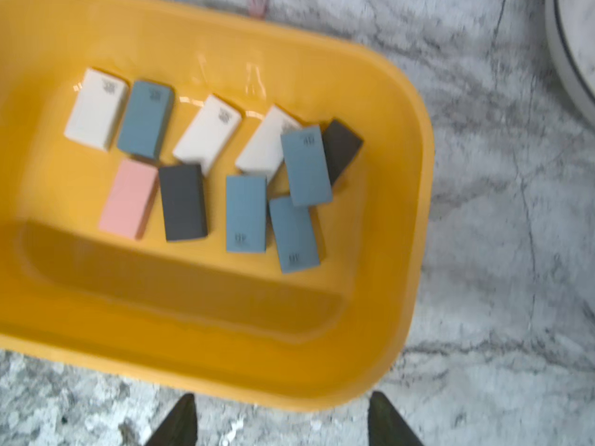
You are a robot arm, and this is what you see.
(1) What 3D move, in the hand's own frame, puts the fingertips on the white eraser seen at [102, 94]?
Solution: You'd move 12.0 centimeters left, 7.2 centimeters up and 15.8 centimeters forward.
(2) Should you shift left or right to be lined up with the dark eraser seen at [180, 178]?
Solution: It's left for the dark eraser seen at [180, 178].
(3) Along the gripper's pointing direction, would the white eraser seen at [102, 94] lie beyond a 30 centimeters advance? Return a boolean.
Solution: false
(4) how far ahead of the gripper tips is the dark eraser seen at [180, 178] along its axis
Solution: 12.6 centimeters ahead.
